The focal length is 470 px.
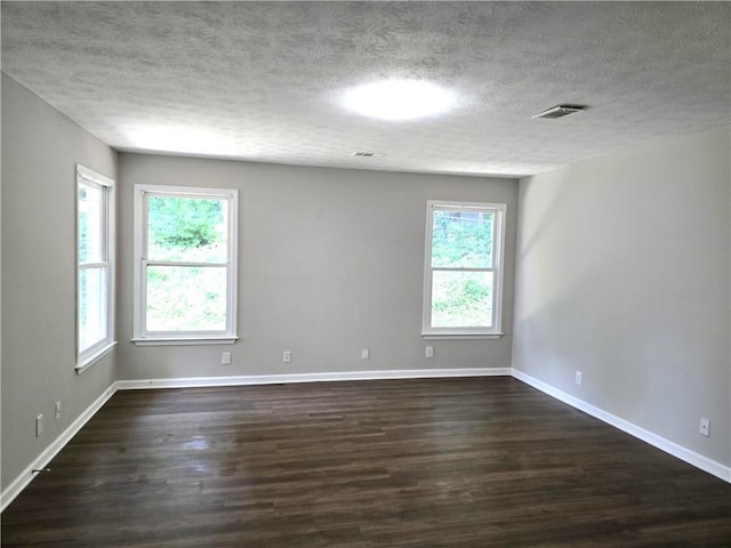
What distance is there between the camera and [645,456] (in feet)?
11.0

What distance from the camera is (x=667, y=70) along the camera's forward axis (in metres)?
2.10

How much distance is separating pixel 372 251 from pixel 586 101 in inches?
113

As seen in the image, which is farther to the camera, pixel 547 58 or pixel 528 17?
pixel 547 58

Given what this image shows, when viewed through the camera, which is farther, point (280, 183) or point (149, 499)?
point (280, 183)

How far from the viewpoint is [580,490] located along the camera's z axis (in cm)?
283

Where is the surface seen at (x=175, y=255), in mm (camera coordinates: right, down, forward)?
(-1893, -188, 4637)

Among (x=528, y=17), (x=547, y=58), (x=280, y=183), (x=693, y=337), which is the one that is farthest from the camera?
(x=280, y=183)

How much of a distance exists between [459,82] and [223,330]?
3.50 meters

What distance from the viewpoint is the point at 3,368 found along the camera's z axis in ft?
7.88

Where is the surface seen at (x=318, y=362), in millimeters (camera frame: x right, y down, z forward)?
(-514, 959, 5047)

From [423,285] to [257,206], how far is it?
200cm

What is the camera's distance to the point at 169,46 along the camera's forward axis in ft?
6.51

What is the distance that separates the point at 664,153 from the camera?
3.45 m

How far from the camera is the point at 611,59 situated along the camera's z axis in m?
2.01

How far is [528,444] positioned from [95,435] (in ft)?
10.6

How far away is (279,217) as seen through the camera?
15.9ft

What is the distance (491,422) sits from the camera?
12.9 feet

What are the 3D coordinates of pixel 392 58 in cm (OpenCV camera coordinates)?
(12, -95, 204)

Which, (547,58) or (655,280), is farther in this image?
(655,280)

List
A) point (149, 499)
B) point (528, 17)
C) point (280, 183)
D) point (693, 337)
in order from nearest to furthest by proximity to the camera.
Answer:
point (528, 17)
point (149, 499)
point (693, 337)
point (280, 183)

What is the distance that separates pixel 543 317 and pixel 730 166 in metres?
2.33

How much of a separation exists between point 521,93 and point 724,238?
1755mm
